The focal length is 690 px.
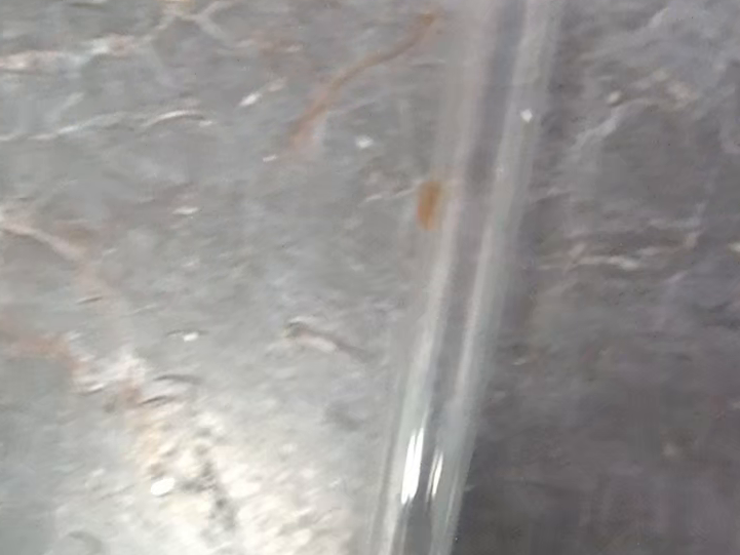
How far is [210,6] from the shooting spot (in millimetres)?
115

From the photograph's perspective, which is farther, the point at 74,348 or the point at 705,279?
the point at 74,348

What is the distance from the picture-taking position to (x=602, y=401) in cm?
10.9

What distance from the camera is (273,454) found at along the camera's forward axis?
0.400 ft

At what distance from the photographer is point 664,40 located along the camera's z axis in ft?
0.333

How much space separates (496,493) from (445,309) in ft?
0.099

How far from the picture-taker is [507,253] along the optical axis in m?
0.110

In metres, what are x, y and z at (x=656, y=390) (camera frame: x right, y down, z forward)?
(0.045, 0.016, 0.108)

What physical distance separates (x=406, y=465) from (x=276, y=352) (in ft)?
0.094

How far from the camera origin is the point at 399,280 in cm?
11.4

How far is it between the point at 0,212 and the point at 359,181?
0.221 feet

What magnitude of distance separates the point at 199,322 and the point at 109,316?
0.057 feet

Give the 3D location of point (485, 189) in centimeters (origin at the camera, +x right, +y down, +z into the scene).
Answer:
(1.9, -1.3, 10.9)

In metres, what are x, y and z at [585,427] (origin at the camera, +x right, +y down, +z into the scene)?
(0.035, 0.022, 0.111)

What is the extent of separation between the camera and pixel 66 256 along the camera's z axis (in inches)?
4.94

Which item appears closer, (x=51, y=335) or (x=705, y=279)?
(x=705, y=279)

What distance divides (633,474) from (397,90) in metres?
0.069

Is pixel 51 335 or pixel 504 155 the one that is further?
pixel 51 335

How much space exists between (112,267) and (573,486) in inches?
3.41

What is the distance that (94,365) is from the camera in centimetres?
12.7

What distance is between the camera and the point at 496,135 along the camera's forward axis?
0.354 feet
